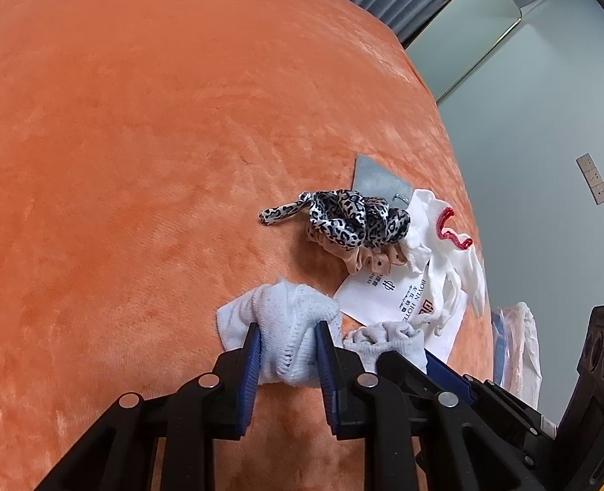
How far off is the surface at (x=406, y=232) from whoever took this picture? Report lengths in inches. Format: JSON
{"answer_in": 6.4}
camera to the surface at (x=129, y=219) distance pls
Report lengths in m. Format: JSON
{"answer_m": 0.129}
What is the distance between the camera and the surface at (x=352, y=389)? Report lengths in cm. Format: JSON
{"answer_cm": 7.5}
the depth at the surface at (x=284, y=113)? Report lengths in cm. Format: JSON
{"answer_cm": 23.2}
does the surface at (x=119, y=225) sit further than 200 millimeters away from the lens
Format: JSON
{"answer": false}
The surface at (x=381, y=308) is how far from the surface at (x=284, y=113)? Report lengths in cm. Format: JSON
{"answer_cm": 19.0}
